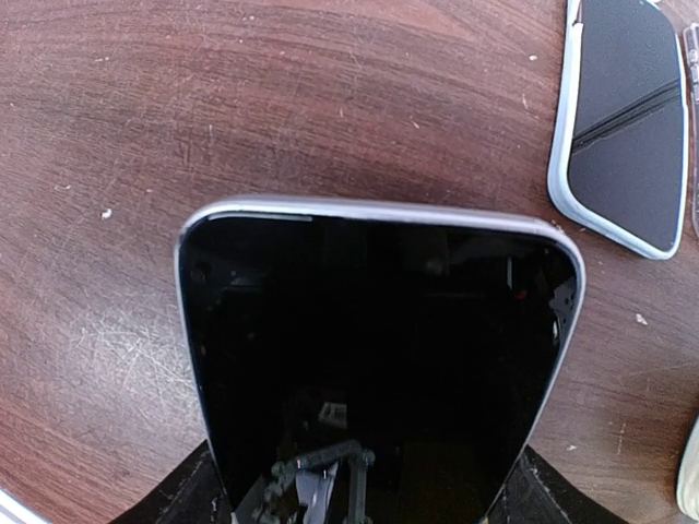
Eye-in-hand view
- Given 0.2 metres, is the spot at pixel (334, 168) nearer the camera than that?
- yes
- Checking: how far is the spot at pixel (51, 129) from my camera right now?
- around 0.112 metres
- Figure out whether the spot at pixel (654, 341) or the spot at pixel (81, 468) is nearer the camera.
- the spot at pixel (81, 468)
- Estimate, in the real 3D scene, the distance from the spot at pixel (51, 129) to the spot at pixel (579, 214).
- around 0.214 metres
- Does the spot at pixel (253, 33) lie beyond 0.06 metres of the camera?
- yes
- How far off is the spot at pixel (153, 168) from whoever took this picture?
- around 0.116 metres
